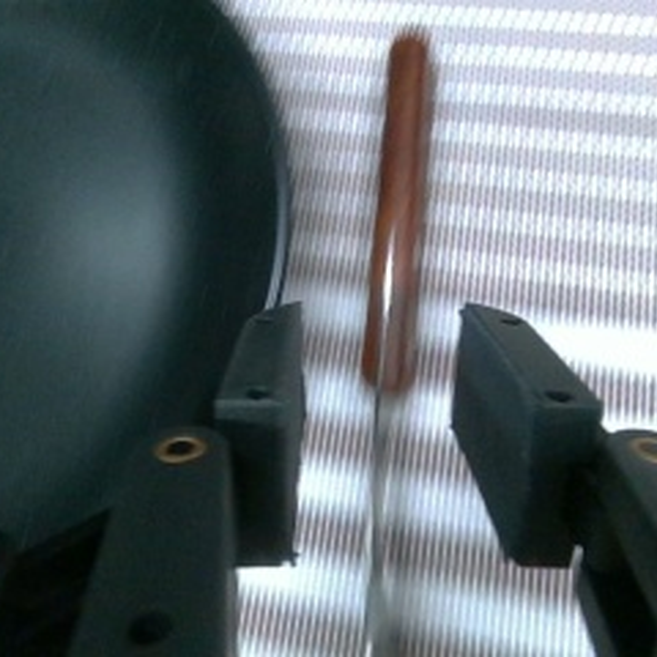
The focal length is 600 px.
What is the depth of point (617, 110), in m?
0.162
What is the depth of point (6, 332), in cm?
16.2
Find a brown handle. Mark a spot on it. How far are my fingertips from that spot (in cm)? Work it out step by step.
Where the fingertips would meet: at (369, 362), depth: about 11.2 cm
Brown handle: at (392, 299), depth: about 15.4 cm
Forward = object depth - fingertip depth = 15.4 - 11.2 = 4.2 cm
Right of the fingertips: about 0.9 cm
Down from the fingertips: about -1.4 cm
Total distance = sqrt(forward^2 + right^2 + down^2) = sqrt(4.2^2 + 0.9^2 + (-1.4)^2) = 4.5 cm
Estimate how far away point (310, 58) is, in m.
0.179
